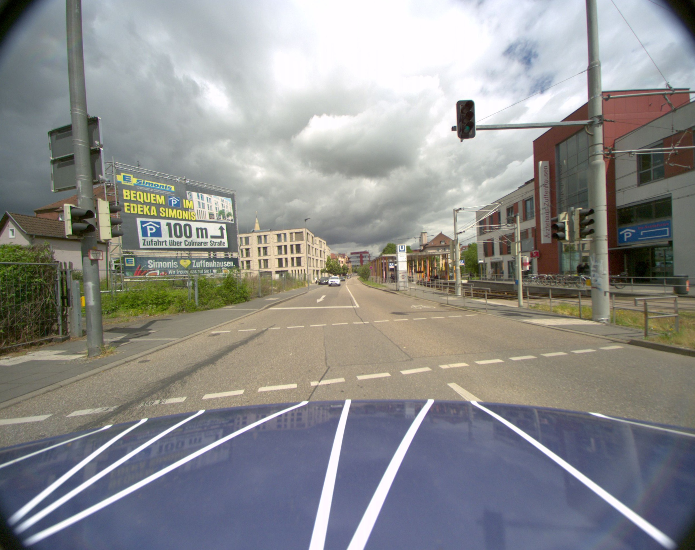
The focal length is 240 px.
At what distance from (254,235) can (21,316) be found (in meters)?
66.3

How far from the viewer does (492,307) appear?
11.7 meters

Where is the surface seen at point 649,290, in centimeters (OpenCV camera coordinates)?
(1901, 83, 1541)

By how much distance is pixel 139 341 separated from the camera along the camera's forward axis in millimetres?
6628

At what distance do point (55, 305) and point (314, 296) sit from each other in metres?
14.3

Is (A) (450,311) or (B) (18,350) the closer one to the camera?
(B) (18,350)

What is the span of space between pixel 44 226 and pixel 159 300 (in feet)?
54.3

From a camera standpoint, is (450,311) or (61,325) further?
(450,311)

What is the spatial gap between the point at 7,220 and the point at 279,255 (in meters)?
49.3

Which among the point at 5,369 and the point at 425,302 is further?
the point at 425,302

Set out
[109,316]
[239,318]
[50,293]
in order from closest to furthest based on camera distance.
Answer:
[50,293]
[239,318]
[109,316]

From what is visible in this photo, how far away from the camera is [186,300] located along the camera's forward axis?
1141cm

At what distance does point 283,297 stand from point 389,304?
26.8 feet

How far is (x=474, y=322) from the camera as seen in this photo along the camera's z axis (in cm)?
834

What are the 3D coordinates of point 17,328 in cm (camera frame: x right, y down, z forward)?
(-746, 114, 550)

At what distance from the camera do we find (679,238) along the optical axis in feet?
56.1

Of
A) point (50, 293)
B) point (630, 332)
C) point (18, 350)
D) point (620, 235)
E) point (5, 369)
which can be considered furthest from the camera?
point (620, 235)

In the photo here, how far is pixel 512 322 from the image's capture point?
25.8 ft

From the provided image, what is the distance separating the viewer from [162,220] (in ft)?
44.1

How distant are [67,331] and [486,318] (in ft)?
41.4

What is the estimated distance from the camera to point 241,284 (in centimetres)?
1730

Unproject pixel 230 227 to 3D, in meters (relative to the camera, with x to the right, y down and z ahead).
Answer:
(-8.00, -3.37, 16.48)

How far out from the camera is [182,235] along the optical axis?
1415 centimetres
